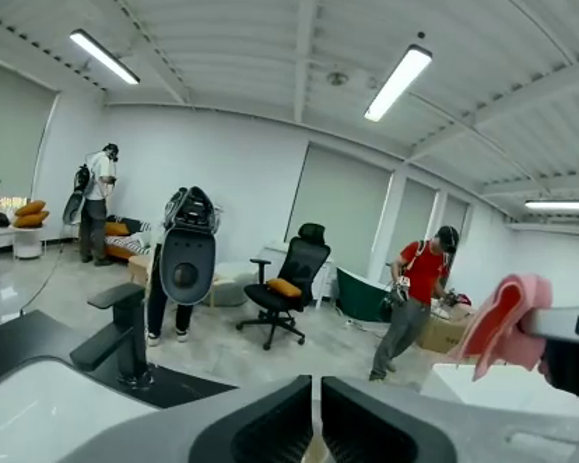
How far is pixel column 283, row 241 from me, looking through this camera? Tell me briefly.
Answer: Around 3.38 meters.
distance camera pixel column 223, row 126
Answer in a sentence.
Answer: It's 3.34 meters away.
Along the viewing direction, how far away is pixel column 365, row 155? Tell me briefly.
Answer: 3.41 meters or so.
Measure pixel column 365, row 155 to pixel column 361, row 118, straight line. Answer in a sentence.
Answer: That's roughly 0.71 meters.
